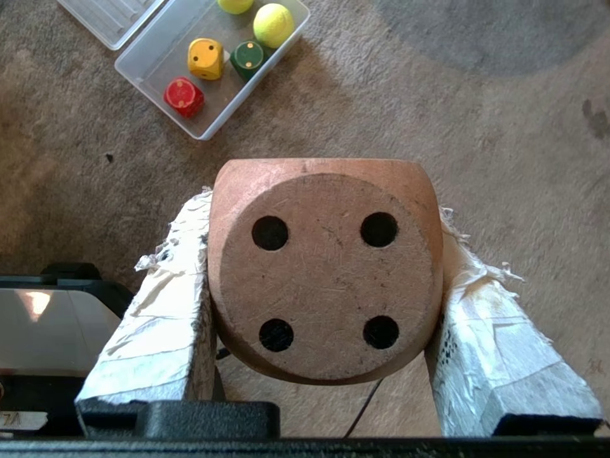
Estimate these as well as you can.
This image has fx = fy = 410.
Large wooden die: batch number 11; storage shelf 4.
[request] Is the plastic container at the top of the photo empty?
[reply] No, it has things in it.
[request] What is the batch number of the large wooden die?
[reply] 11
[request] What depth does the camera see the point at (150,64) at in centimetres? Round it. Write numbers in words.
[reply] sixty-seven centimetres
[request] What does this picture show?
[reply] A gripper with jaws wrapped in white tape holds a large wooden die above a brown carpet, with a clear plastic container of small dice and yellow balls nearby.
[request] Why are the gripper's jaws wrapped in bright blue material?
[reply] They aren't blue; the wrapping is white.
